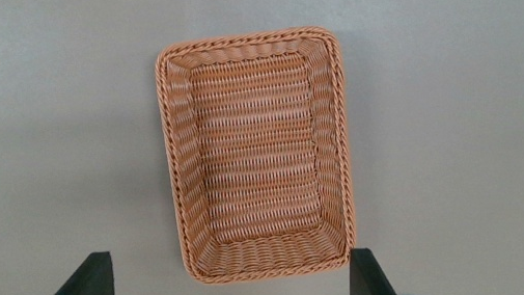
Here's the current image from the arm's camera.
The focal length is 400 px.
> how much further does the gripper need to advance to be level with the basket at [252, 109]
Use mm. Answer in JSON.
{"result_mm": 426}
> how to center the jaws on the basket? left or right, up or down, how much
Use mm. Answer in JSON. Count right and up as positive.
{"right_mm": 6, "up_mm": 12}
